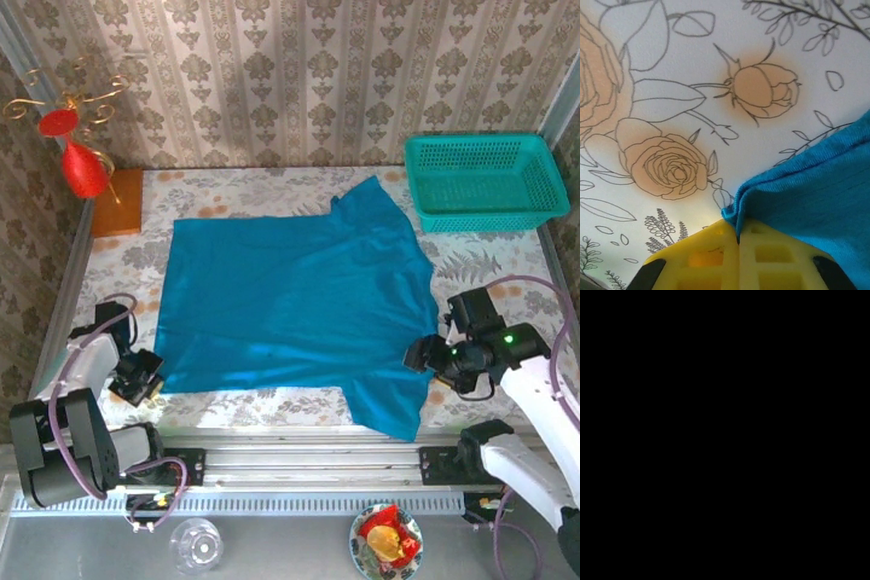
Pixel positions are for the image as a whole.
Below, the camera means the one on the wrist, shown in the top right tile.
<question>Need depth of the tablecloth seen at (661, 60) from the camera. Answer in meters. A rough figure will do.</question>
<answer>0.06 meters or so.</answer>
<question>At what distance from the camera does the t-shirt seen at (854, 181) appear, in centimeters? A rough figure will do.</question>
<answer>The t-shirt seen at (854, 181) sits about 8 centimeters away.</answer>
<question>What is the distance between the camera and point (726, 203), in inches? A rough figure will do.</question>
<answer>It's about 3 inches away.</answer>
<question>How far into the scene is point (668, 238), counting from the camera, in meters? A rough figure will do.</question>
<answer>Depth: 0.10 meters.</answer>
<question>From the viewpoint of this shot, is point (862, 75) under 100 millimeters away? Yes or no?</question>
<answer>Yes</answer>
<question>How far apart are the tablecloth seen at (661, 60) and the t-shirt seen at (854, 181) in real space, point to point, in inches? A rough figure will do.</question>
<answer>Around 3 inches.</answer>
